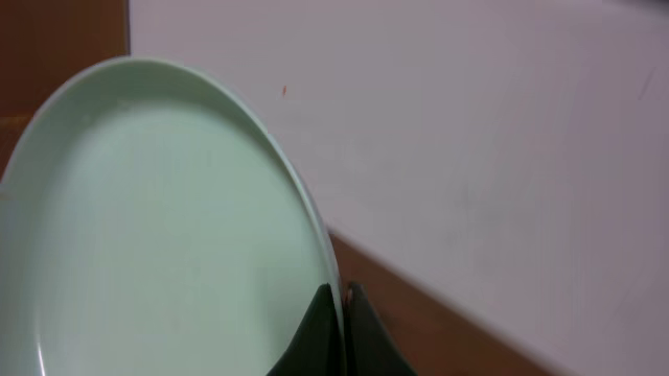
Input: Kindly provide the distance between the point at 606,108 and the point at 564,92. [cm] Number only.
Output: 3.6
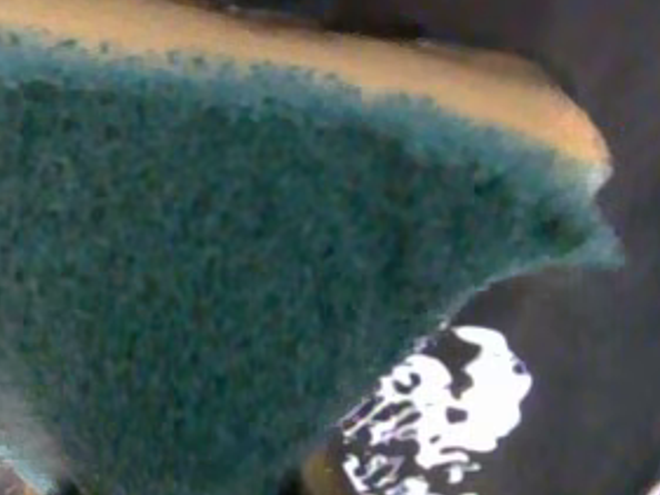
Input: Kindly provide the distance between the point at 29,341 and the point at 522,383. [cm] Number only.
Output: 7.0
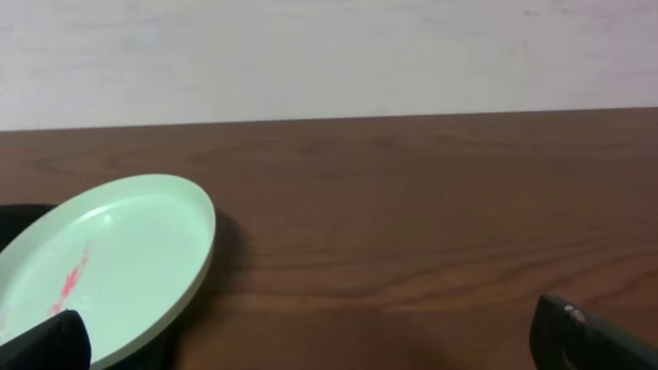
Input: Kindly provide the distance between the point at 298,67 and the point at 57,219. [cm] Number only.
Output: 33.9
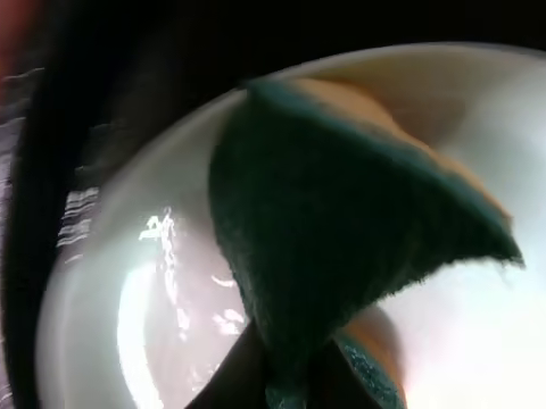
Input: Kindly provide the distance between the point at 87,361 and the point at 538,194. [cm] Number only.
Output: 15.3
